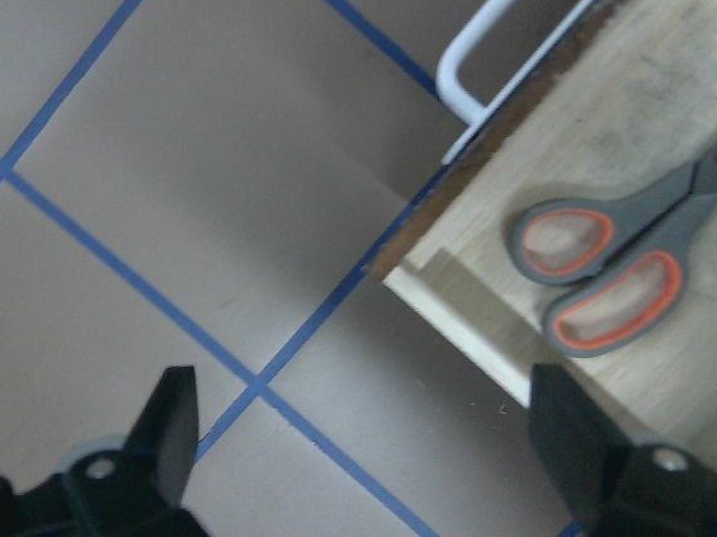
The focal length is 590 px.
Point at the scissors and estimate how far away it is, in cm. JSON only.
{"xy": [624, 244], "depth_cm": 32.6}
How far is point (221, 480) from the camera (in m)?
0.414
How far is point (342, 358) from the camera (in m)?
0.397
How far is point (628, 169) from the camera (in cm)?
32.3
